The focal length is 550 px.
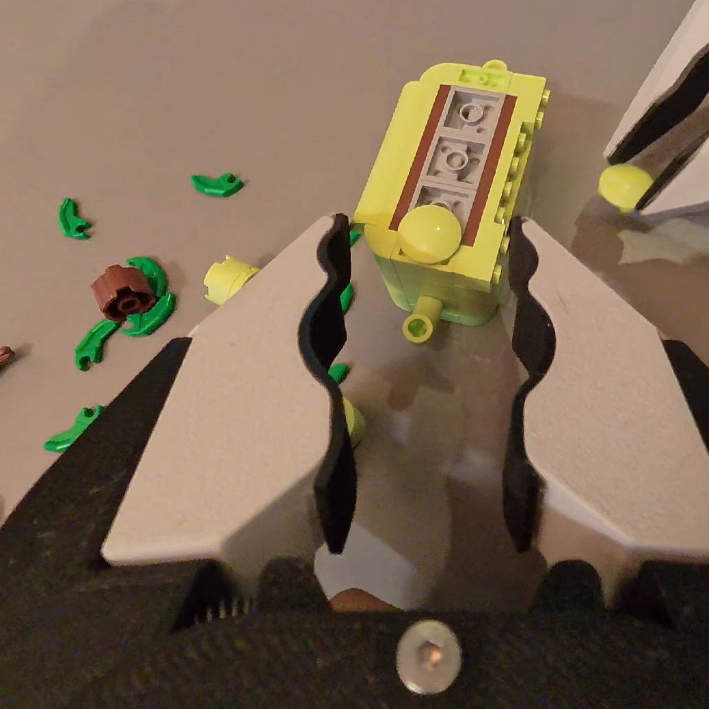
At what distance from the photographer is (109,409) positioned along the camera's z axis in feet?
0.29

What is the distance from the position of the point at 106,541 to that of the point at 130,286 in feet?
0.41

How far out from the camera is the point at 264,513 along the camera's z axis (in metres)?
0.07

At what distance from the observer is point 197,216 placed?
7.97 inches

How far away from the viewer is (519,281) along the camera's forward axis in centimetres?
12.4

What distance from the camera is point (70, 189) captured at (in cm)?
21.8

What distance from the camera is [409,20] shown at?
20.5 centimetres

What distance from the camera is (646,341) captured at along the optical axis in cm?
8.7

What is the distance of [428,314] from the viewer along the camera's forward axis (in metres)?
0.15

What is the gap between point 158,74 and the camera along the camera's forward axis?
22.6 cm

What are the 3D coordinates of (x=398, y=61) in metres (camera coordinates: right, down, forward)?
(0.018, -0.116, 0.201)

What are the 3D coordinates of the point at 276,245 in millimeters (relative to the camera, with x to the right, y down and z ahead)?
(-25, -39, 192)

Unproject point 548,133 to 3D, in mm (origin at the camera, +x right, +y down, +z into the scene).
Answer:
(69, -79, 178)
